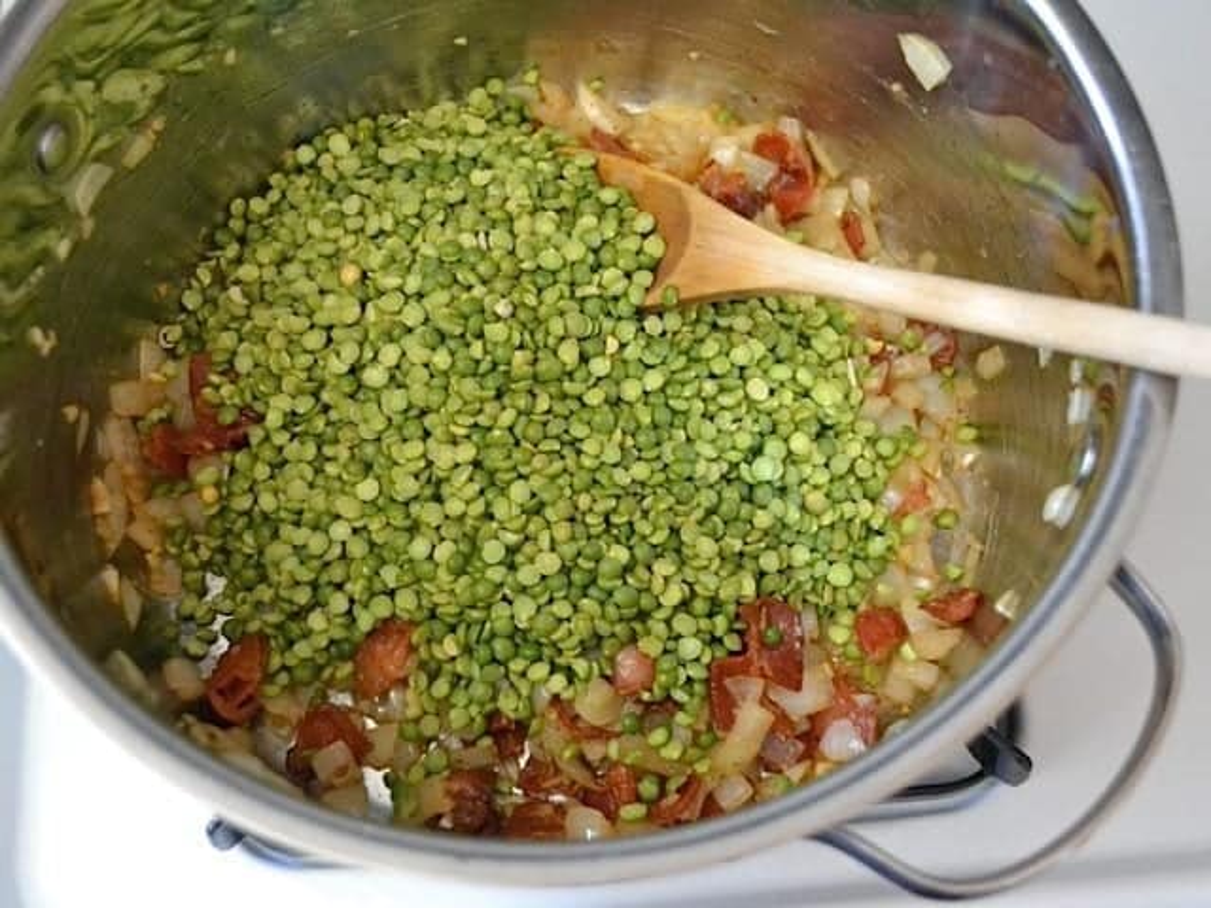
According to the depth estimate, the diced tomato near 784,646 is 57 cm from the camera.
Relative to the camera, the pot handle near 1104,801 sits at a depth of 49 cm.
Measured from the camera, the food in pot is 58 cm away.
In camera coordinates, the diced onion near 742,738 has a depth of 56 cm.
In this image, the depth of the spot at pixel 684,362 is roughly 59 cm.
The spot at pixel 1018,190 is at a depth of 55 cm.
